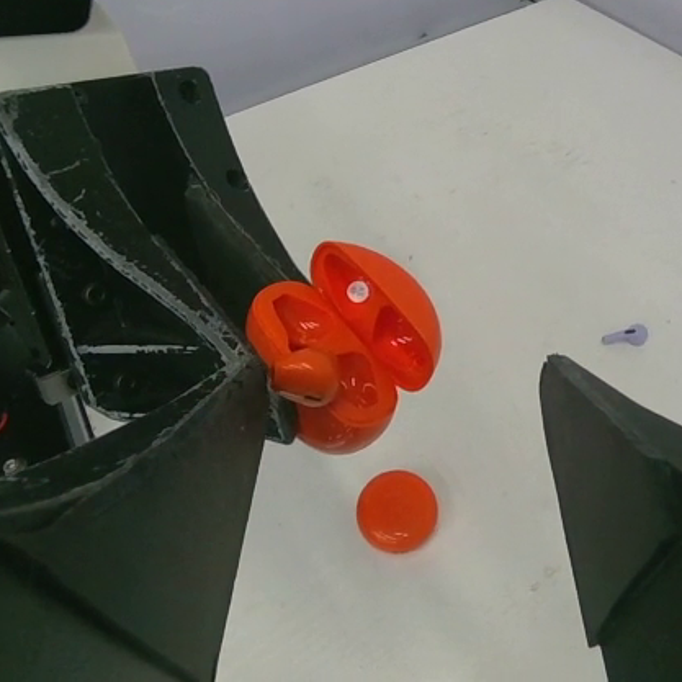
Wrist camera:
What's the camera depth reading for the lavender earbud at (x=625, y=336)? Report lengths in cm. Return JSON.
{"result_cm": 46.7}
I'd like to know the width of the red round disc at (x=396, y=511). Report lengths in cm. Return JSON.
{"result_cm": 4.8}
